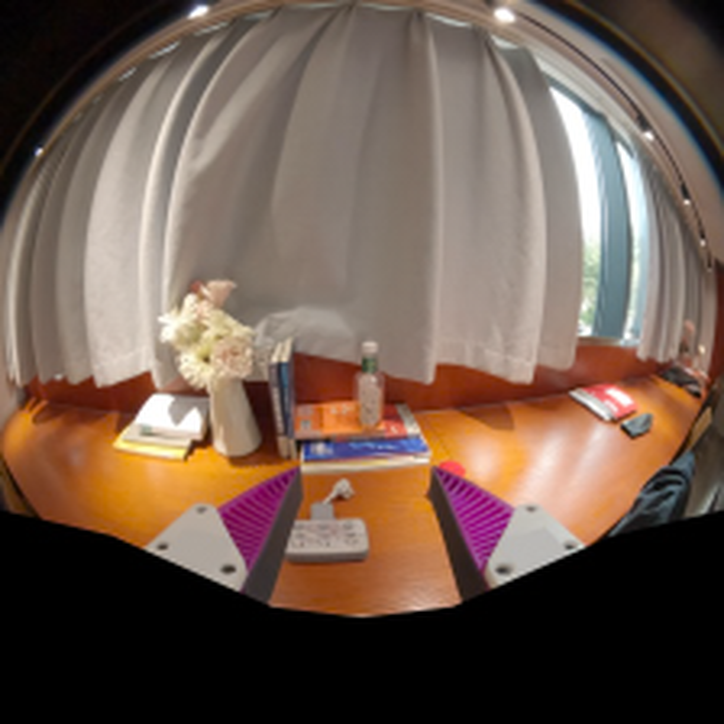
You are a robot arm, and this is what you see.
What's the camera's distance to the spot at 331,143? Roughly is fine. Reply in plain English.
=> Estimated at 20 inches.
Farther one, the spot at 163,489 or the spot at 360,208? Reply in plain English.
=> the spot at 360,208
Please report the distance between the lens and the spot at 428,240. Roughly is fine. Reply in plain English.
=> 21 inches or so.
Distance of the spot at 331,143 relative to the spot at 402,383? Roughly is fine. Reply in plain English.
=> They're about 26 inches apart.
